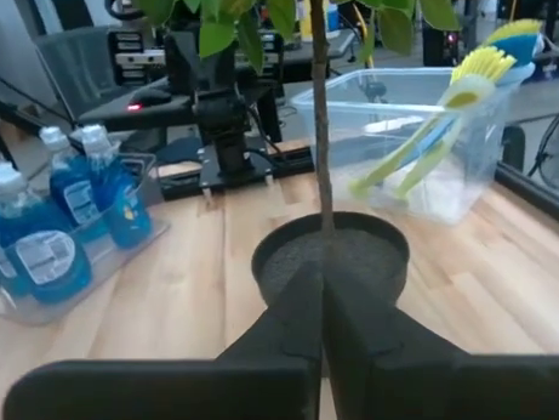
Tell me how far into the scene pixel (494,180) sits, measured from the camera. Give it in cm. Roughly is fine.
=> 55 cm
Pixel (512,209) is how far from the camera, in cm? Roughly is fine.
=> 48 cm
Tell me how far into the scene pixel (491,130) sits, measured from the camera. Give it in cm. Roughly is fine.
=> 46 cm
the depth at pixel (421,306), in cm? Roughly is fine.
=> 37 cm
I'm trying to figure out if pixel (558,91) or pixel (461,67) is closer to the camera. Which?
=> Pixel (461,67)
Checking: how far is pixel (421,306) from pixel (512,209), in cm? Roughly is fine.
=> 21 cm
